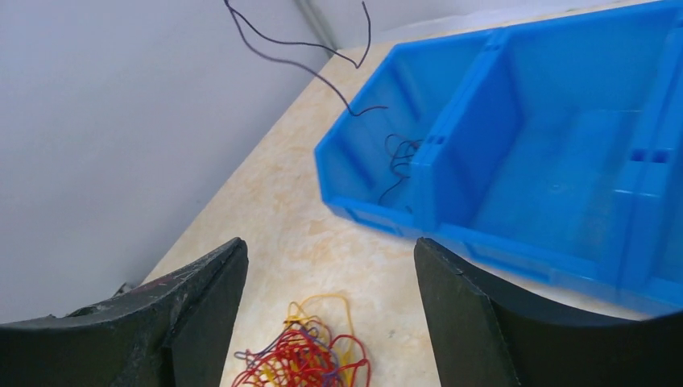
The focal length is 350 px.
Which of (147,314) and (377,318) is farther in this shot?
(377,318)

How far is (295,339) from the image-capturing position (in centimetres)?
36.1

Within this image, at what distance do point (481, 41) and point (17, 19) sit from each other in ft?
2.192

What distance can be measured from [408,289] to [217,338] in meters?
0.284

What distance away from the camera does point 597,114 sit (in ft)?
1.241

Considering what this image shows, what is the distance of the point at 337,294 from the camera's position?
1.344 ft

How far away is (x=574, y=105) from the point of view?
1.274 ft

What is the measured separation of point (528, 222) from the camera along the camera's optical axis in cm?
34.2

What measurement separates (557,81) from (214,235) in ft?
1.862

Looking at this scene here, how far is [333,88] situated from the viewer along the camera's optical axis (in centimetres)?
74.0

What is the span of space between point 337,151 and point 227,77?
17.85 inches

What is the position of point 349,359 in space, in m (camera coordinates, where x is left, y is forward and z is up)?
(-0.008, 0.349, -0.165)

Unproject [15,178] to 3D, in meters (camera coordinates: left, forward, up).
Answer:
(0.522, 0.551, 0.028)

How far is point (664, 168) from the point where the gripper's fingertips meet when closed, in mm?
206

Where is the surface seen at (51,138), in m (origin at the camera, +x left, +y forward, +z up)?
(0.483, 0.571, 0.096)

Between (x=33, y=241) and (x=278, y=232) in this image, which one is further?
(x=33, y=241)

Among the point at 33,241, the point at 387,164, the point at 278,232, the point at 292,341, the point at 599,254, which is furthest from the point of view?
the point at 33,241

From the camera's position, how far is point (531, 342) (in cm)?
6.2

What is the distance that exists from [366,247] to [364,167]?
10.8 centimetres

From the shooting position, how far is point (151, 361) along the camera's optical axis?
0.233 ft

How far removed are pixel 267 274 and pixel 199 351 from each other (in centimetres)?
40.8

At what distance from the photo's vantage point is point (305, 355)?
0.333 meters

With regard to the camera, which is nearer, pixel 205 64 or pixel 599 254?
pixel 599 254

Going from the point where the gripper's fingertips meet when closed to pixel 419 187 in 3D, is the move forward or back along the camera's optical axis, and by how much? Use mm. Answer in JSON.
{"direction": "forward", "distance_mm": 171}

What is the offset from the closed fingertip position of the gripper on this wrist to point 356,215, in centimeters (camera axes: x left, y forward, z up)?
(-2.2, 27.4, -0.3)

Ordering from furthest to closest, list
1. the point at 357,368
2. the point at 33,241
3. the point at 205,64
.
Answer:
the point at 205,64, the point at 33,241, the point at 357,368

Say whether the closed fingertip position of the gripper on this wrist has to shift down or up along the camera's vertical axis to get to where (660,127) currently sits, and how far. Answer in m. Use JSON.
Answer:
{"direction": "up", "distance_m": 0.064}
